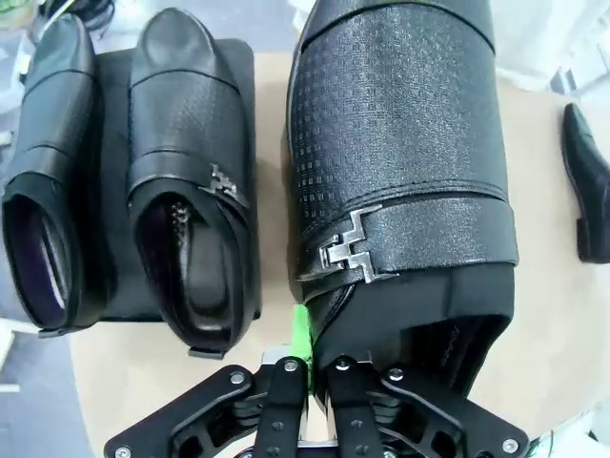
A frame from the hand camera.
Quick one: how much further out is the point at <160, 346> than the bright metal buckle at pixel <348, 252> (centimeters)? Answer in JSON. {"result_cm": 25.3}
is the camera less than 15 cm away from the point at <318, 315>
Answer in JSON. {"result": true}
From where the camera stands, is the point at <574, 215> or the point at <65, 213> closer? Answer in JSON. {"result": "point at <65, 213>"}
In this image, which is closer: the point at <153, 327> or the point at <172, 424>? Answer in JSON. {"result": "point at <172, 424>"}
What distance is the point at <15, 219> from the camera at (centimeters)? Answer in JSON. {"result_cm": 19.9}
